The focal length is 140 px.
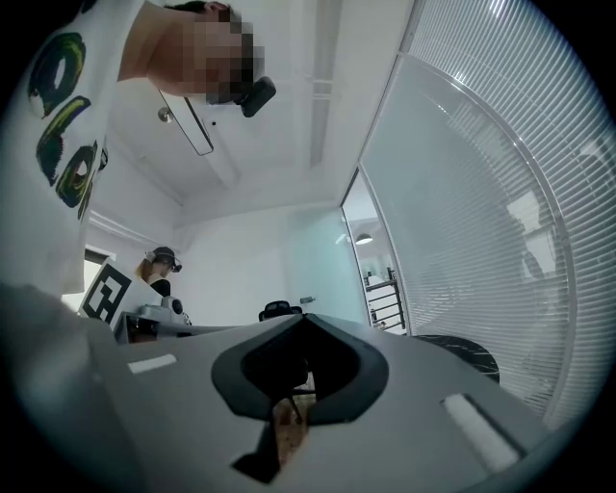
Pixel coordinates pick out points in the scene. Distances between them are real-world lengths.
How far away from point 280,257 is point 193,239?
1597 mm

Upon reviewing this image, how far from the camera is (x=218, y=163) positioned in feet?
6.546

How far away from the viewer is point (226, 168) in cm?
221.7

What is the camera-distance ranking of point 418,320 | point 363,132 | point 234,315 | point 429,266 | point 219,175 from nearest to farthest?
point 429,266 < point 418,320 < point 363,132 < point 234,315 < point 219,175

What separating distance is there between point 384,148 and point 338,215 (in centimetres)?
137.8

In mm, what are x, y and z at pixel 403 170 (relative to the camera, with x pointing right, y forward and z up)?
(700, 864, 522)

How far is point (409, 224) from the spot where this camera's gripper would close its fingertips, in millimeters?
1135

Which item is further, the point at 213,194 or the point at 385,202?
the point at 213,194

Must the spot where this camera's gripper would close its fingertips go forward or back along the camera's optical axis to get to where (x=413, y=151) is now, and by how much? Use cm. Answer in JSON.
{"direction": "forward", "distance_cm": 61.7}

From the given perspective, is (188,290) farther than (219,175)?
No

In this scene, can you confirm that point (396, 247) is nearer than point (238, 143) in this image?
Yes

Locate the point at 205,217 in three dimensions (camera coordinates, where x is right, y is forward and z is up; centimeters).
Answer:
(-182.3, 229.0, 47.4)

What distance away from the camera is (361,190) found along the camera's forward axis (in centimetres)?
197.7

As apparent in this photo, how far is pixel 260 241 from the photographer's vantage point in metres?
2.158

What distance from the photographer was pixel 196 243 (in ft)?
6.974

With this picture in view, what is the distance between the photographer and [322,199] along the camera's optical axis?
2.419 metres

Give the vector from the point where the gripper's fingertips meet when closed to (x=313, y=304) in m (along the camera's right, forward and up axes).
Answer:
(0.101, 1.787, -0.789)

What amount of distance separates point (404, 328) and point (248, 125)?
4.245 metres

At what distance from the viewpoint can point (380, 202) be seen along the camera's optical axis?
124.2 cm

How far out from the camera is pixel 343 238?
7.235 ft

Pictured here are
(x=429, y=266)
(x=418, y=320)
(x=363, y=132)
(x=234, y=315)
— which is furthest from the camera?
(x=234, y=315)

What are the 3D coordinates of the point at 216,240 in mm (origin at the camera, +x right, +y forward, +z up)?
(-1479, 2149, 51)

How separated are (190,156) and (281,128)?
1595 mm

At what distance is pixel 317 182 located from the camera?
2550 mm

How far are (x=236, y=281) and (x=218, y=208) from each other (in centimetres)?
137.1

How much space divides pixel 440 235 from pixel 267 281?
196.5cm

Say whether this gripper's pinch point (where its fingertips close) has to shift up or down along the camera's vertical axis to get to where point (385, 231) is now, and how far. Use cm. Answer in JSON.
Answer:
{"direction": "up", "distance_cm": 16.2}
